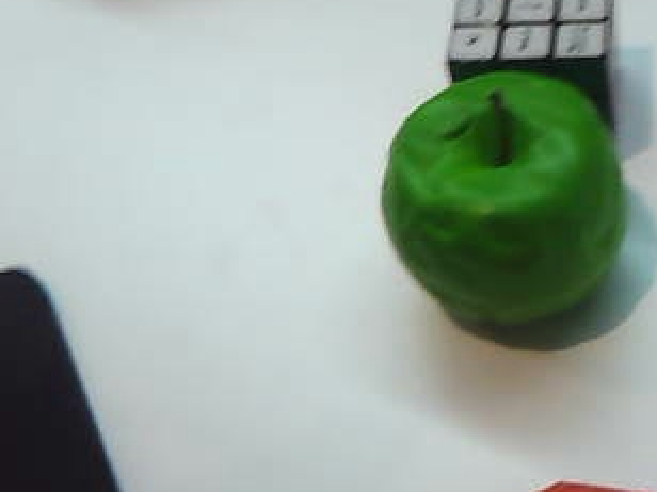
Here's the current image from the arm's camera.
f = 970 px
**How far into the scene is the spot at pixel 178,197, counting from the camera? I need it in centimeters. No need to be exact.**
41 centimeters

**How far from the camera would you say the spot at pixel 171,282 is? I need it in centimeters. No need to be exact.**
38 centimeters

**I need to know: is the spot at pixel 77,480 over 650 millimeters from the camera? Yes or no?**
no

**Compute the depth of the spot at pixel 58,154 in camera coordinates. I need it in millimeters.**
448 millimeters

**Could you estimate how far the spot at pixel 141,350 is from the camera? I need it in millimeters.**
367 millimeters

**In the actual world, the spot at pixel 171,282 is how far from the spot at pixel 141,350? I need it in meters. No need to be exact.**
0.03 meters

